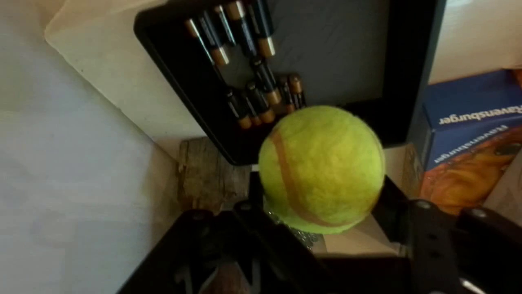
What's the as-the-crow-flies distance from the ball near [321, 154] to the blue box near [468, 144]?
19.9 cm
Grasp planning: width of the ball?
5.9 cm
Tell me the distance from the viewpoint to the ball.
13.0 cm
